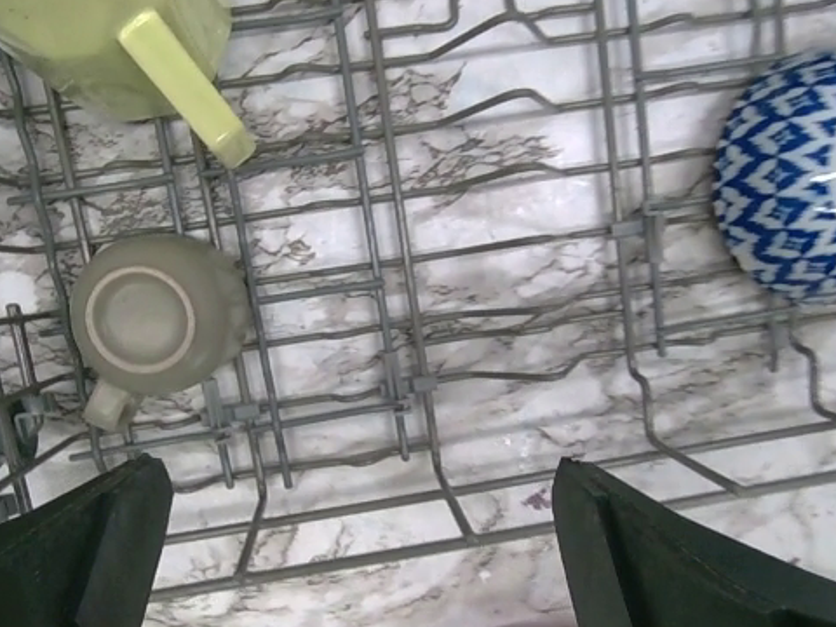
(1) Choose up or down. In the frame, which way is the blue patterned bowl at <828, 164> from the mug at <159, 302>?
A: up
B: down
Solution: A: up
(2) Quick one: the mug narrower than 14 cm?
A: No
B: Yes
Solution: B: Yes
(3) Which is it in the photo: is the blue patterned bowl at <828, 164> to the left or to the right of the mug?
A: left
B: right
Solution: B: right
